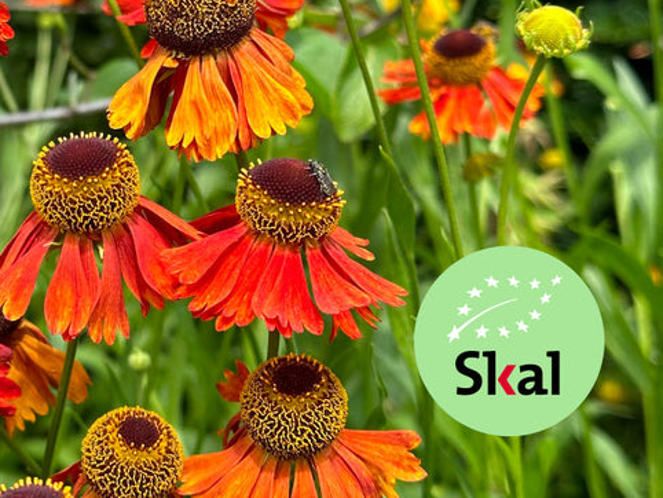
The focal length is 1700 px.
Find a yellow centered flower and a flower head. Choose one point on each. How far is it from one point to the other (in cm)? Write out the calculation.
Yellow centered flower: at (200, 3), depth ≈ 37.3 cm
Flower head: at (76, 227), depth ≈ 36.9 cm
Difference in the image plane ≈ 5.6 cm
Depth difference = 37.3 − 36.9 = 0.4 cm
Straight-line distance = √(difference in the image plane² + depth difference²) = √(5.6² + 0.4²) = 5.6 cm
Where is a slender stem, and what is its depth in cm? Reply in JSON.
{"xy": [421, 68], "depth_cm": 35.9}
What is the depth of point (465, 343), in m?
0.351
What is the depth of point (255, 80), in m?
0.373
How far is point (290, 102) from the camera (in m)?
0.370
